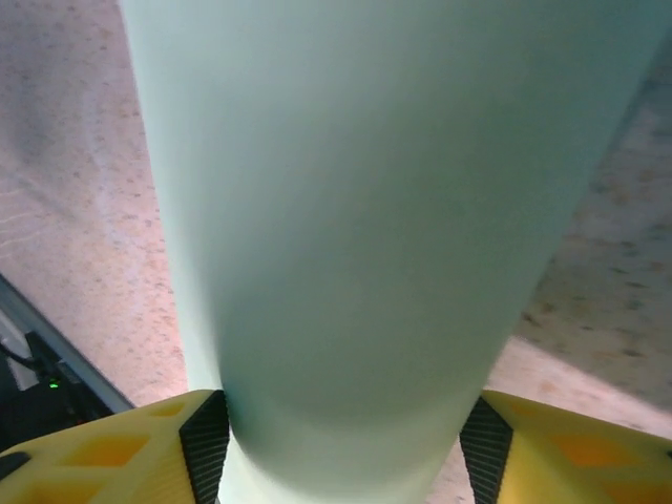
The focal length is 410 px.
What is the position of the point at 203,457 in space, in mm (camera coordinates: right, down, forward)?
(-26, 39, 79)

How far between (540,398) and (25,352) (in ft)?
2.006

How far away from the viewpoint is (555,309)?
96 mm

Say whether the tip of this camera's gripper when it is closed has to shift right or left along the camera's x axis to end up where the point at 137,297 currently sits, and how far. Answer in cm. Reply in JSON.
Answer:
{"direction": "left", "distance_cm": 12.3}

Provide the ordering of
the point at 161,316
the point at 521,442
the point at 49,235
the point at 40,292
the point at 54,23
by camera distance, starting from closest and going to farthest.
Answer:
the point at 521,442
the point at 54,23
the point at 161,316
the point at 49,235
the point at 40,292

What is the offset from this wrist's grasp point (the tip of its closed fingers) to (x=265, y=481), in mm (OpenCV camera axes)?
(-19, 21, 8)

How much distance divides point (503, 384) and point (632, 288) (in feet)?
0.140

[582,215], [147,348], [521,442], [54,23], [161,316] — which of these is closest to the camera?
[521,442]

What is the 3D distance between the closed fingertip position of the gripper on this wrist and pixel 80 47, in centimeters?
19.7

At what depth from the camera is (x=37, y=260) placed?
14.04 inches

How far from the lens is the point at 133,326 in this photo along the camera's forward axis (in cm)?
26.8

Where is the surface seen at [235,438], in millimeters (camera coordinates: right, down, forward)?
(-25, 44, 98)

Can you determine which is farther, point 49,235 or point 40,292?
point 40,292

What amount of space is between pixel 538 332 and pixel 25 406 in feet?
1.537

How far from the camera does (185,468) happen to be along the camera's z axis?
7.0 cm

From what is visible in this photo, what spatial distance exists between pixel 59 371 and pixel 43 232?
188 millimetres

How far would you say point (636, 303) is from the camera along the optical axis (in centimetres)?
8.5

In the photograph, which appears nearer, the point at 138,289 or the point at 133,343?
the point at 138,289

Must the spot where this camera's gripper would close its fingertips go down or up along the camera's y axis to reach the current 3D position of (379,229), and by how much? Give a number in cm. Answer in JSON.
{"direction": "up", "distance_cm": 3.9}

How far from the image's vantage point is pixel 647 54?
69 millimetres

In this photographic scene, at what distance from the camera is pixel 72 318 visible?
1.154ft

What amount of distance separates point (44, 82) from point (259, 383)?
230 millimetres

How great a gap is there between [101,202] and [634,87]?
244mm

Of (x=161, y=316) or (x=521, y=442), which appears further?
(x=161, y=316)

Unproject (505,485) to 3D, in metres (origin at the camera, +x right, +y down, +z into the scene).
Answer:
(0.029, 0.039, 0.070)

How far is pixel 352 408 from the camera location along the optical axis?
0.082 metres

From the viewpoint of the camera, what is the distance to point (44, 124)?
0.789ft
